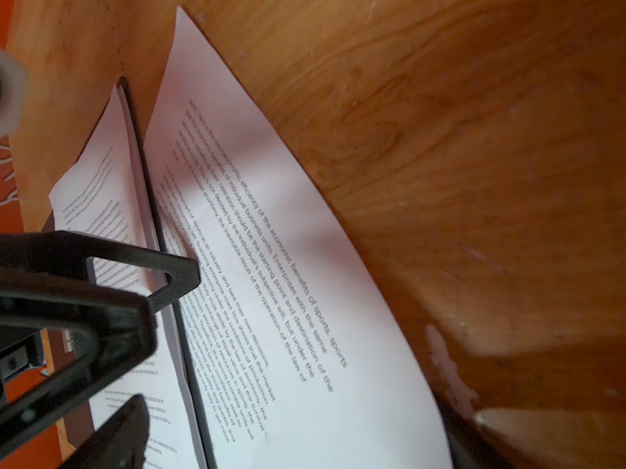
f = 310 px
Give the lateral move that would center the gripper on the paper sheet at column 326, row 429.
0.7 inches right.
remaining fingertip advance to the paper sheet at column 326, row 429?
0.7 inches.
